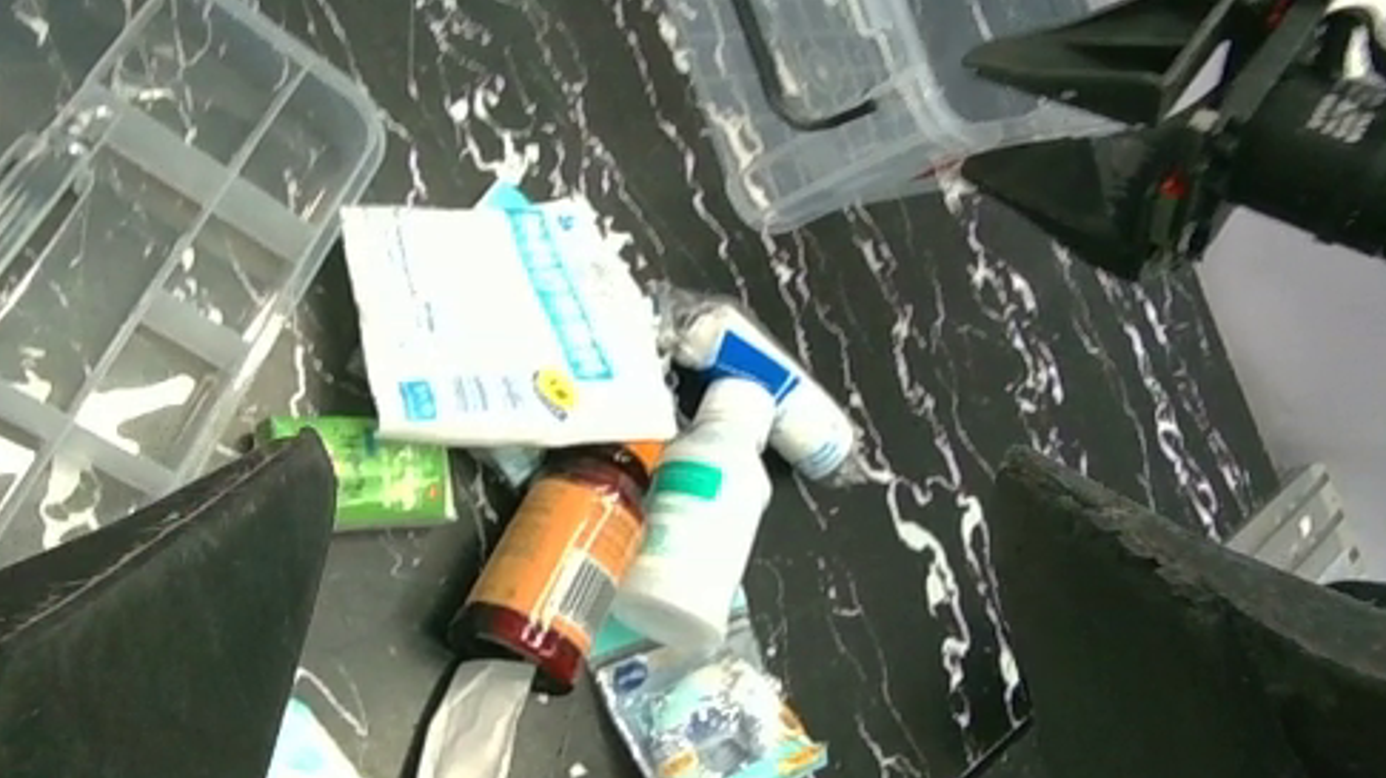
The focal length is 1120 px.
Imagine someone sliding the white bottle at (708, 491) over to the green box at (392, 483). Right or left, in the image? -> Left
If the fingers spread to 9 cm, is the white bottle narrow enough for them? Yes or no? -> Yes
